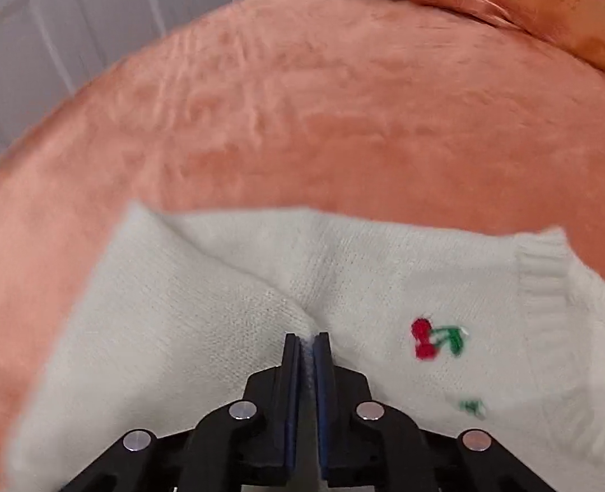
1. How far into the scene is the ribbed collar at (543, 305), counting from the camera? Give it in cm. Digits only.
11.6
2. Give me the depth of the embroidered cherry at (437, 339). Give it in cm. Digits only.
11.9
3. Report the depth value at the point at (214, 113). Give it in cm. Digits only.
25.3
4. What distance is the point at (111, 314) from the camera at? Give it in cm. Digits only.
13.2
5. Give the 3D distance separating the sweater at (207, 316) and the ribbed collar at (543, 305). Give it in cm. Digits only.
13.6
